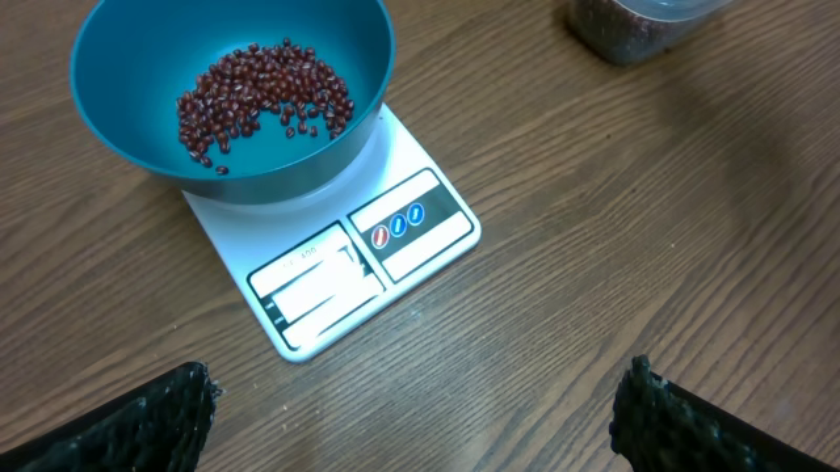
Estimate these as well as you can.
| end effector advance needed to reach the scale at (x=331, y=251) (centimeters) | 16.9 |
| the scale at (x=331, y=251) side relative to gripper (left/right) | left |
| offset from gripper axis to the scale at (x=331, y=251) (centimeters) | left: 5.7; down: 5.5 |
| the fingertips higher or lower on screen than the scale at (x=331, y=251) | lower |
